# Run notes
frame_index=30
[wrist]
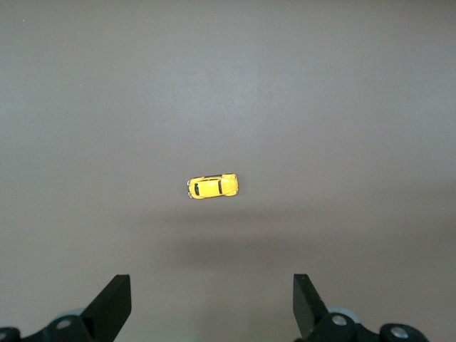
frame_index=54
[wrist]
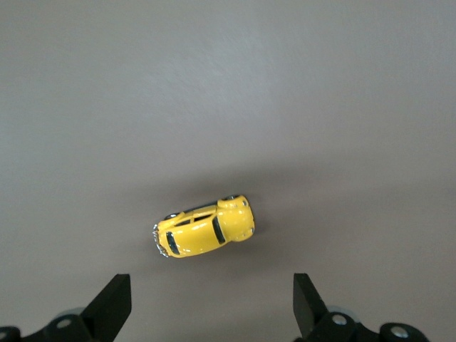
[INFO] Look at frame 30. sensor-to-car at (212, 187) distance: 57.9 cm
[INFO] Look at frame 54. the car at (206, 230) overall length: 11.1 cm
